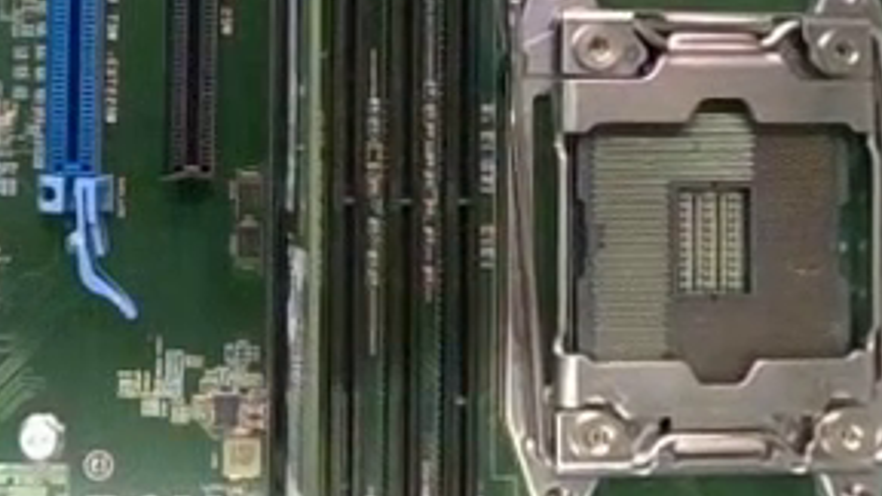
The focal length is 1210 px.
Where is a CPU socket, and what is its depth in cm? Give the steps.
Position in the image: (718, 304)
Endpoints: (722, 13), (722, 473)
Size in pixels = 473 - 13 = 460 px
Real size ≈ 8.3 cm
Distance from the camera = focal length · real size / size in pixels = 1210 · 8.3 / 460 = 21.8 cm
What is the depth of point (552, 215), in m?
0.219
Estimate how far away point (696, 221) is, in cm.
22.1
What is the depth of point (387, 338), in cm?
21.6
